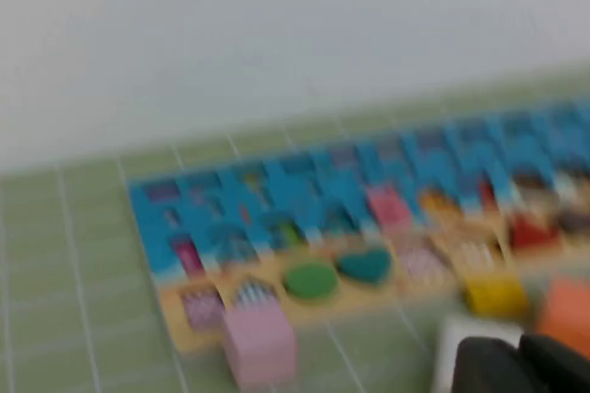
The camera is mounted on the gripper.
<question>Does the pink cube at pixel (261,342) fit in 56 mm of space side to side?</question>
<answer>yes</answer>
